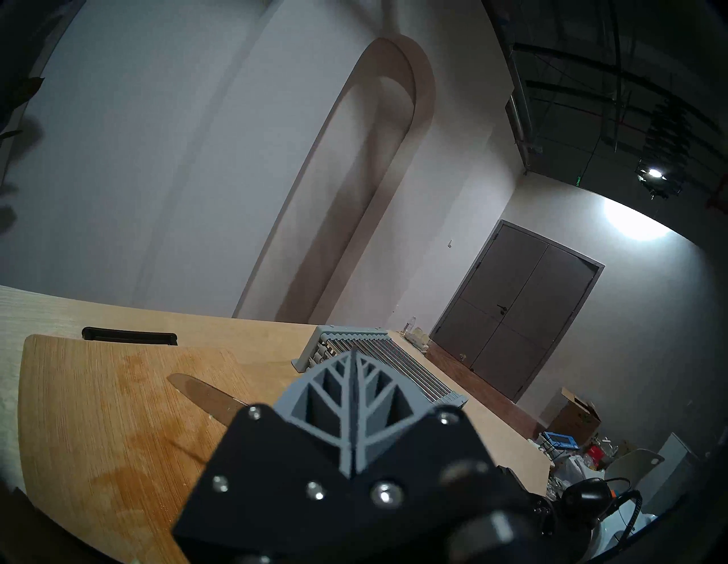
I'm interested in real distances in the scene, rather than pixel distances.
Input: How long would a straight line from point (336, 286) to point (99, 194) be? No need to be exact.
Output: 1.6m
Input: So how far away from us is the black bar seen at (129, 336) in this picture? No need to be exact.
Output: 0.3m
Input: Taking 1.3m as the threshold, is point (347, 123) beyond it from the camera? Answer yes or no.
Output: yes
